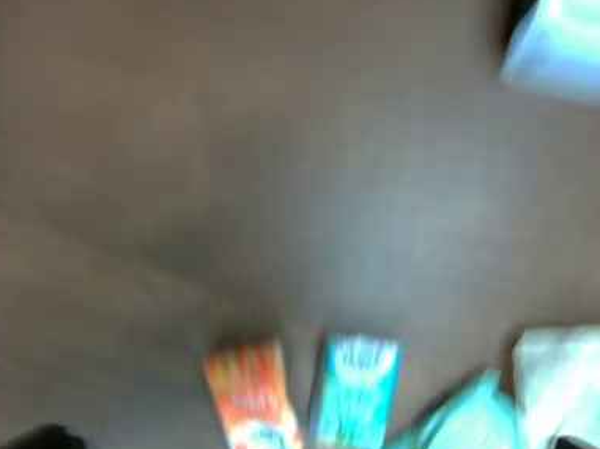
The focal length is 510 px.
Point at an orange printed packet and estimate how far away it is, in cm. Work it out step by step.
Position in the image: (244, 371)
Edges: (220, 414), (287, 398)
Span in the image = sqrt((287 - 220)^2 + (414 - 398)^2) = 69 px
True span: about 4.6 cm
Distance = focal length * true span / span in the image = 510 * 4.6 / 69 = 34.0 cm
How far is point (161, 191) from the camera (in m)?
0.35
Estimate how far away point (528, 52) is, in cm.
33.0
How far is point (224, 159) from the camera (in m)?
0.35
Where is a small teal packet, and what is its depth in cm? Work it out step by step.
Position in the image: (361, 359)
Edges: (319, 388), (393, 401)
Span in the image = sqrt((393 - 319)^2 + (401 - 388)^2) = 75 px
True span: about 5.0 cm
Distance = focal length * true span / span in the image = 510 * 5.0 / 75 = 34.0 cm
